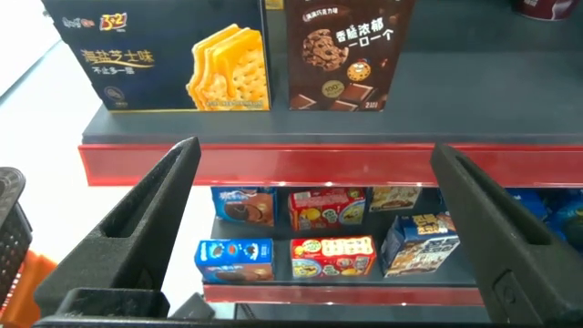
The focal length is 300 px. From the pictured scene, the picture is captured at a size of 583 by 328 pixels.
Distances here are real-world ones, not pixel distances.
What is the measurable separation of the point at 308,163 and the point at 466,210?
0.599ft

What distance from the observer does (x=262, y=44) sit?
9.82 inches

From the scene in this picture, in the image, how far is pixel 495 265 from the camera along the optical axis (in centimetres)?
8.6

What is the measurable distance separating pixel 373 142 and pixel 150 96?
219mm

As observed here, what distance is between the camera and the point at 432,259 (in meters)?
0.544

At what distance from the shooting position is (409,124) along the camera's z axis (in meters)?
0.278

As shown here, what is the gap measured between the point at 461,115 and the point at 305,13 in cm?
17.8

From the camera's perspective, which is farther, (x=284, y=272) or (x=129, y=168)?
(x=284, y=272)

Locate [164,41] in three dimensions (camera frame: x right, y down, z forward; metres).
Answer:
(-0.107, -0.108, 0.248)

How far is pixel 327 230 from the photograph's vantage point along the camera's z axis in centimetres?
65.3

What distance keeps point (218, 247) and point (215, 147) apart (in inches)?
13.00

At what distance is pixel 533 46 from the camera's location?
35.9cm

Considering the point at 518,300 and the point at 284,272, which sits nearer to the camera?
the point at 518,300

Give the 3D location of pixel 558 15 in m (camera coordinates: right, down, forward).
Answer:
(0.349, -0.200, 0.382)

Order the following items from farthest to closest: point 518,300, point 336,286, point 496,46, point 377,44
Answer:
point 336,286 → point 496,46 → point 377,44 → point 518,300

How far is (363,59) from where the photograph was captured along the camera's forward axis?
0.254 metres

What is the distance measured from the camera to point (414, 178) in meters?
0.280
